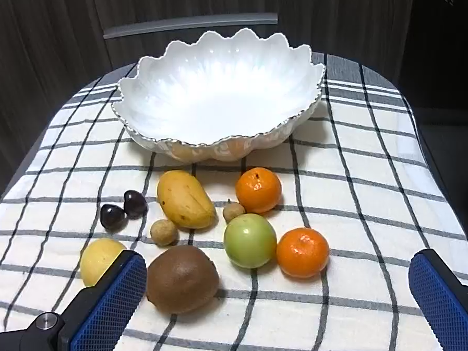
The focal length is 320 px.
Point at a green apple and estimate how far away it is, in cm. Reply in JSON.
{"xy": [250, 242], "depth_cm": 26.4}
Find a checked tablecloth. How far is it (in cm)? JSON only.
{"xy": [273, 348], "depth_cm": 22.9}
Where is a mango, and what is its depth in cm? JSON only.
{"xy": [185, 199], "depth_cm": 30.7}
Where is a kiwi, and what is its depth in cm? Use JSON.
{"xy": [182, 278], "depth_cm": 22.8}
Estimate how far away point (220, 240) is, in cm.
30.8
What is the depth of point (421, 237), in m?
0.301
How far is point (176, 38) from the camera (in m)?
0.938
